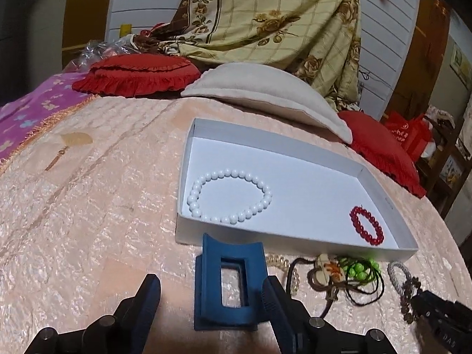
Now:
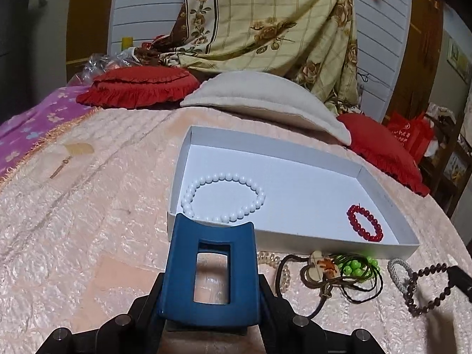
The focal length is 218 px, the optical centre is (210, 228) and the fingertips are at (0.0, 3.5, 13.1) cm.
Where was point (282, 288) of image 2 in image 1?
[291, 292]
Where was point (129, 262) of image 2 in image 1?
[135, 265]
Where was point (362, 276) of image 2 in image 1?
[365, 280]
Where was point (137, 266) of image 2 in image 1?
[144, 269]
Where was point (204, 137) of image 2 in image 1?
[208, 130]
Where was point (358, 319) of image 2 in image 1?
[361, 322]
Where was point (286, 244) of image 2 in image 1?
[294, 246]
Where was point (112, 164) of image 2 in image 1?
[112, 156]
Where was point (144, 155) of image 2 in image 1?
[146, 148]
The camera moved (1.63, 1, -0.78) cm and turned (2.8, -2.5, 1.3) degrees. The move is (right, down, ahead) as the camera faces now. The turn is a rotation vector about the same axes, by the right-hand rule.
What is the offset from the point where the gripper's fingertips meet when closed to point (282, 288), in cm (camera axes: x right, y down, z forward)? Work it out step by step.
Same point in image 1: (291, 292)
Lens distortion: too large to triangulate
Depth by eye ≈ 16.9 cm
Right of the camera ≈ 5.9 cm
Down from the camera ≈ 5.0 cm
From the fingertips = (right, down, depth) − fingertips = (5.9, 5.0, 16.9) − (0.0, 3.5, 13.1) = (5.9, 1.5, 3.8) cm
Between the fingers? no
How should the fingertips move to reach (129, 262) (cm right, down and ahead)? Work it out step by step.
Same point in image 1: (135, 265)
Lens distortion: small
With the camera's turn undone = (135, 265) rotated by (-2.8, 2.5, -1.3) degrees = (146, 277)
Shift in x = 146 − 129 = 17 px
Pixels from centre = 146 − 210 = -64 px
Depth = (focal length × move right − pixels from centre × move ahead) ÷ shift = (218 × 1.63 − (-64) × (-0.78)) ÷ 17 = (355.34 − 49.92) ÷ 17 = 305.42 ÷ 17 = 18.0 cm
Right of the camera ≈ -7.0 cm
Down from the camera ≈ 2.9 cm
From the fingertips = (right, down, depth) − fingertips = (-7.0, 2.9, 18.0) − (0.0, 3.5, 13.1) = (-7.0, -0.6, 4.9) cm
Between the fingers? no
